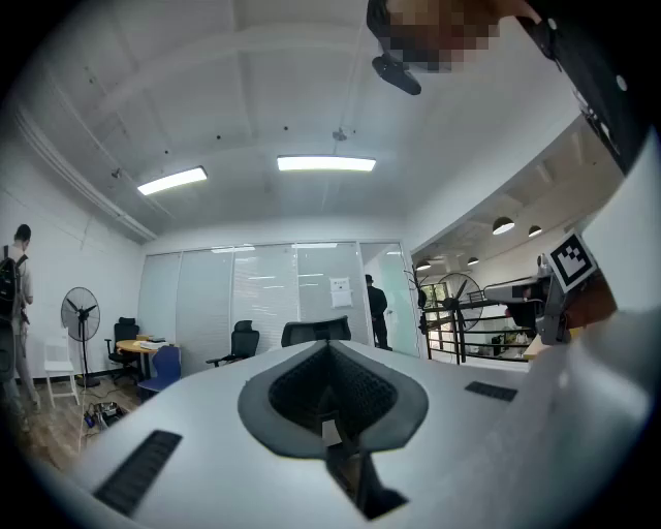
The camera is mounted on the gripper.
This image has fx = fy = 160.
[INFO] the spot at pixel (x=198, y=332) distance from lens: 6.0 feet
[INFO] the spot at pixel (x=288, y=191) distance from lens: 8.8 feet
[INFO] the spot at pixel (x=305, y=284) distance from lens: 7.6 feet
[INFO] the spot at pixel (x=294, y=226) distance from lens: 8.3 feet
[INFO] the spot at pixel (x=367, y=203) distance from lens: 9.4 feet
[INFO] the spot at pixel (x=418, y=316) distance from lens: 7.7 feet
